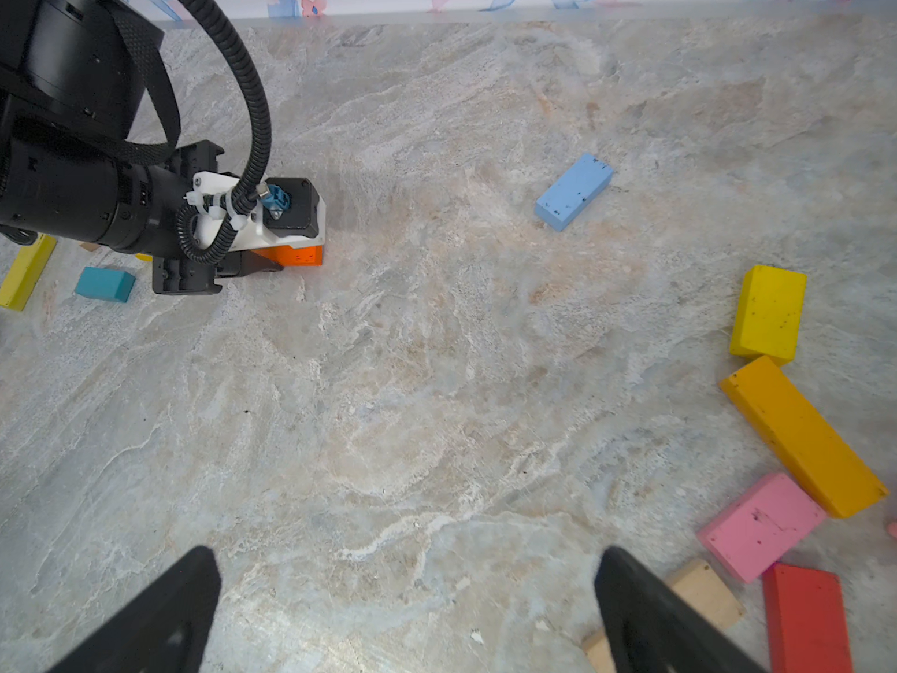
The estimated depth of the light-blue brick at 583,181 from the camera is 32.7 cm.
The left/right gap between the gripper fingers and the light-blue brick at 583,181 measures 14.2 cm right.
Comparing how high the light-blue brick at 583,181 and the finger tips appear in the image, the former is higher.
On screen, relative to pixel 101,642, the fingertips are higher.
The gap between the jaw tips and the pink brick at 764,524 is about 25.9 cm.
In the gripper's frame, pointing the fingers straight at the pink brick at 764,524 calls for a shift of 21.2 cm right and 10.6 cm down.
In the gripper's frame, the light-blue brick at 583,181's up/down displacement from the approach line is 5.8 cm up.
